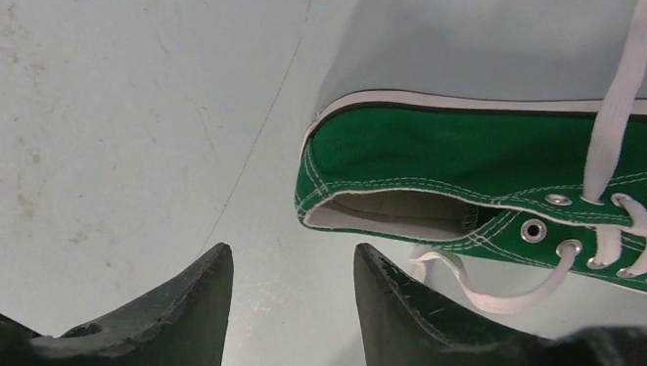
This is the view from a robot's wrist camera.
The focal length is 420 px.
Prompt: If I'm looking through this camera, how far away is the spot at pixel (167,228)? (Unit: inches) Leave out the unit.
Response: 10.3

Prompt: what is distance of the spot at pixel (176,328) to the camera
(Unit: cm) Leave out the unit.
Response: 7.8

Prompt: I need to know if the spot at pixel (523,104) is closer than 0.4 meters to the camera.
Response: yes

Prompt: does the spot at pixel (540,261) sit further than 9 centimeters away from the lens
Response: yes

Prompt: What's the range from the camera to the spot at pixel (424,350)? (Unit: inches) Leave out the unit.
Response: 2.6

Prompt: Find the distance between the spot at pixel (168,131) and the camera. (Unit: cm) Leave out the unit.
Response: 23.8

